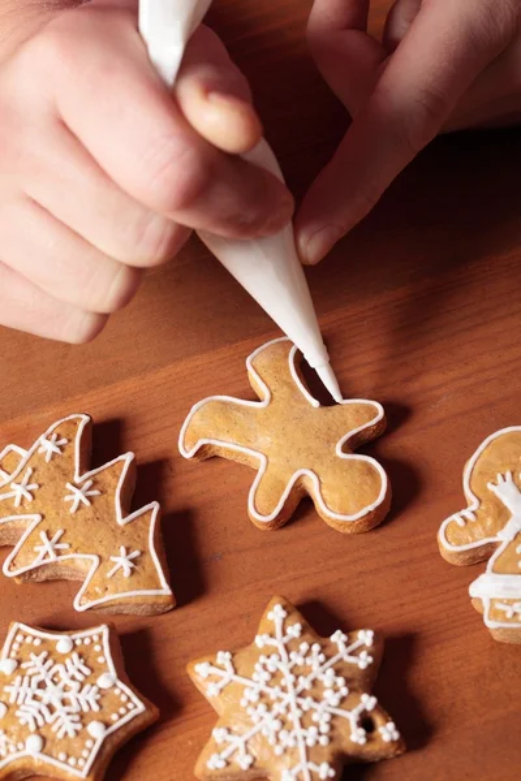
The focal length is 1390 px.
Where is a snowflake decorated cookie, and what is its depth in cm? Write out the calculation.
Position in the image: (293, 704)
Edges: (220, 715), (369, 691)
Size in the image = sqrt((369 - 220)**2 + (715 - 691)**2) = 151 px
Real size ~ 4.6 cm
Distance = focal length * real size / size in the image = 1390 * 4.6 / 151 = 42.3 cm
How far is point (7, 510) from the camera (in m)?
0.480
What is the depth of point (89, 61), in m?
0.390
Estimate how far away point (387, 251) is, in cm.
50.7
